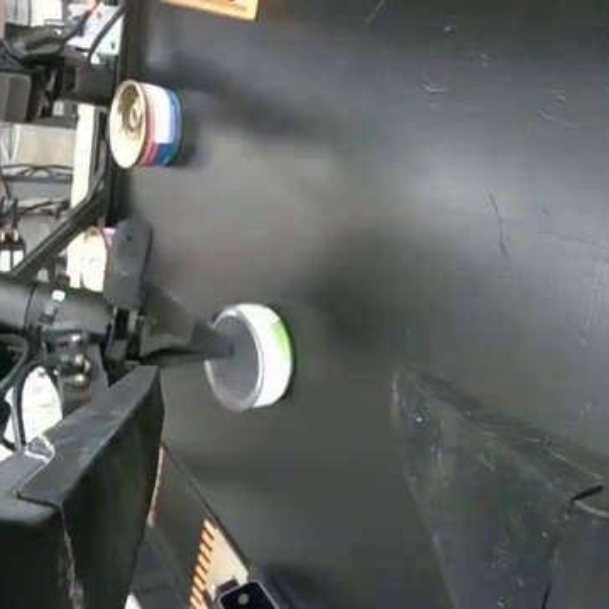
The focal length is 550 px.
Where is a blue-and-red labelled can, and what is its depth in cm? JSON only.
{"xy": [144, 112], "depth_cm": 54.1}
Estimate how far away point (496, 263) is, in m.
0.294
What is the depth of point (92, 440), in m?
0.073
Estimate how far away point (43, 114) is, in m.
0.628
